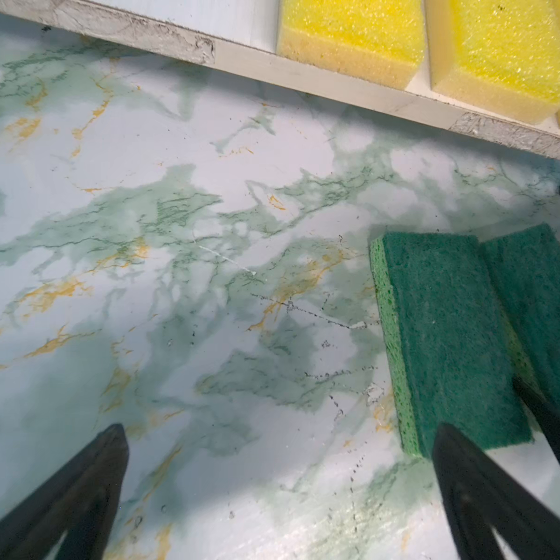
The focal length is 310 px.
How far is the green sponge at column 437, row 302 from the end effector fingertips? Approximately 0.134 meters.
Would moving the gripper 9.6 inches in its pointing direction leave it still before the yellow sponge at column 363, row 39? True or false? False.
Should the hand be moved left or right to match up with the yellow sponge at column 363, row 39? Right.
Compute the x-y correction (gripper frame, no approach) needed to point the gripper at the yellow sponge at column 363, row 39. Right: 0.040 meters, then up: 0.107 meters.
